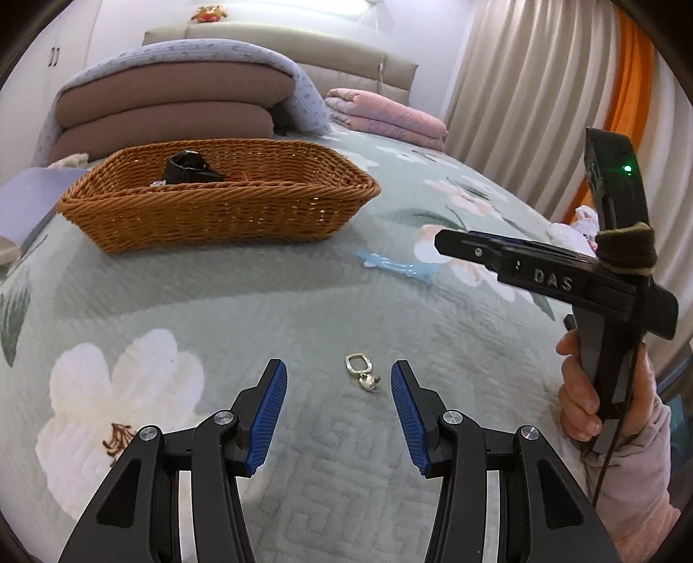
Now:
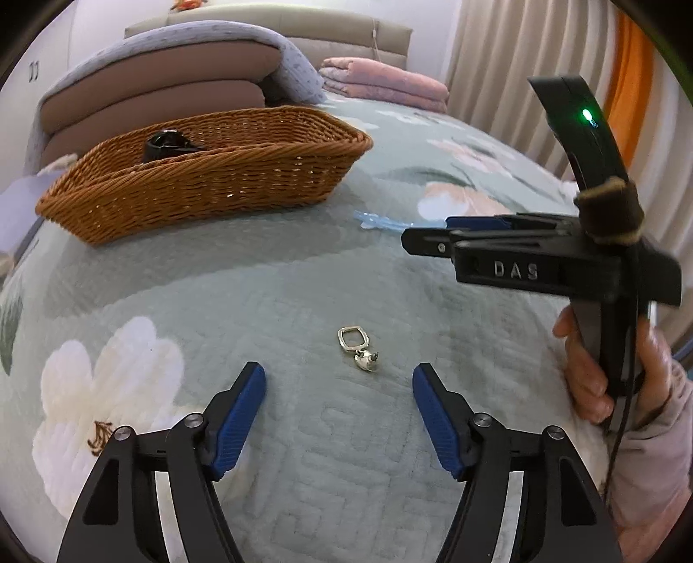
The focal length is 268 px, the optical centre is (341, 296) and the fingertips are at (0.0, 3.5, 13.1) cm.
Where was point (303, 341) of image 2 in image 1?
[314, 363]
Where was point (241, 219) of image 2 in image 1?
[256, 248]
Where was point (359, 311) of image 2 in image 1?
[362, 340]
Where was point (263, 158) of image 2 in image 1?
[285, 196]
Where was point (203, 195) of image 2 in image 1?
[224, 221]
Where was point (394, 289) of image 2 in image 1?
[392, 323]
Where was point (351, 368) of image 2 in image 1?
[356, 388]
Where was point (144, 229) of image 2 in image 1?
[162, 245]
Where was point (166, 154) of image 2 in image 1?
[191, 177]
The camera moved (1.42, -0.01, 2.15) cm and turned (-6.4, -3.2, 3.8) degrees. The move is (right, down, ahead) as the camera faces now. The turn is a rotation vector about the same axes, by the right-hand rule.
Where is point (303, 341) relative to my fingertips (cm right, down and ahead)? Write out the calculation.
Same point in image 1: (314, 363)
Lens distortion: small
Corrected for the turn = (314, 363) rotated by (6.4, 3.2, -3.8) degrees = (333, 333)
Shift in x = 333 − 303 = 30 px
Pixels from centre = 333 − 341 = -8 px
Depth = (focal length × move right − pixels from centre × move ahead) ÷ shift = (268 × 1.42 − (-8) × 2.15) ÷ 30 = (380.56 − (-17.2)) ÷ 30 = 397.76 ÷ 30 = 13.3 cm
Right of the camera = (x − centre x) × depth ÷ focal length = (303 − 341) × 13.3 ÷ 268 = -1.9 cm
Down from the camera = (y − centre y) × depth ÷ focal length = (341 − 296) × 13.3 ÷ 268 = 2.2 cm
From the fingertips = (right, down, depth) − fingertips = (-1.9, 2.2, 13.3) − (0.0, 3.5, 13.1) = (-1.9, -1.3, 0.2) cm
Between the fingers? maybe
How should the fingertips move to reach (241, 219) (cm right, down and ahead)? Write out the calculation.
Same point in image 1: (256, 248)
Lens distortion: too large to triangulate
Estimated depth ≈ 19.3 cm
Right of the camera ≈ -7.8 cm
Down from the camera ≈ -6.0 cm
From the fingertips = (right, down, depth) − fingertips = (-7.8, -6.0, 19.3) − (0.0, 3.5, 13.1) = (-7.8, -9.5, 6.2) cm
Between the fingers? no
